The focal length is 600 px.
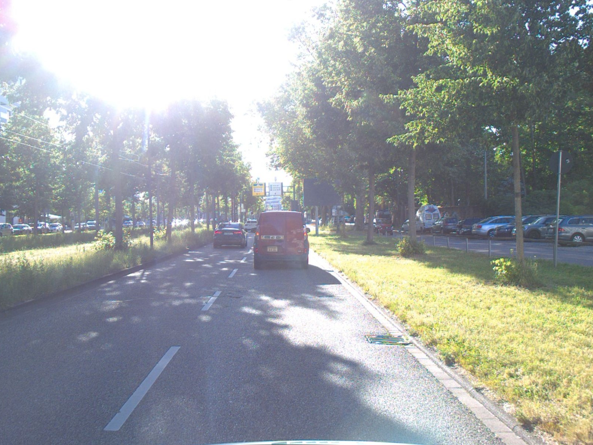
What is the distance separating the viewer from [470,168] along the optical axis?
63988mm

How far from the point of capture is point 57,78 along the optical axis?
1294 centimetres

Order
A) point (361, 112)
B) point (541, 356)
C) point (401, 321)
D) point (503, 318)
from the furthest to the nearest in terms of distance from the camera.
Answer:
point (361, 112) > point (401, 321) > point (503, 318) > point (541, 356)

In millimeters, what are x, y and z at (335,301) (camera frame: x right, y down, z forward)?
(757, 1453, 11561)

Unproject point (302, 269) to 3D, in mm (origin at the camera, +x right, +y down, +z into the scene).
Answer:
(180, 1401, 18846)

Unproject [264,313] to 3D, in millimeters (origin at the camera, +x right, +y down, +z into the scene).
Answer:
(-540, 1441, 9968)

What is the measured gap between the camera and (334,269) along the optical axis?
18.9m

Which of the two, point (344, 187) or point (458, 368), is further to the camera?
point (344, 187)

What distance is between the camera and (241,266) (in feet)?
66.9

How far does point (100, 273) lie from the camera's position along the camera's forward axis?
15.1m

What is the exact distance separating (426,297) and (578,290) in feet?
9.51

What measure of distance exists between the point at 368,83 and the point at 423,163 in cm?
568

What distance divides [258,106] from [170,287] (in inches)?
1518

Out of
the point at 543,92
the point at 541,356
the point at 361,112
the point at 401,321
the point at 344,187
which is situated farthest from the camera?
the point at 344,187

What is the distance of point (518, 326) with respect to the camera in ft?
26.1

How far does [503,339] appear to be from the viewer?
7.15 meters

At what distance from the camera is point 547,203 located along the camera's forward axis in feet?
173

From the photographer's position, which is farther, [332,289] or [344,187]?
[344,187]

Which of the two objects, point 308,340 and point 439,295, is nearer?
point 308,340

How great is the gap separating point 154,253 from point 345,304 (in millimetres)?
12713

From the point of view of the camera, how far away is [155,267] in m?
19.4

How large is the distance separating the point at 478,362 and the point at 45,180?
138 ft

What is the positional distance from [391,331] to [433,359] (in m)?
1.68
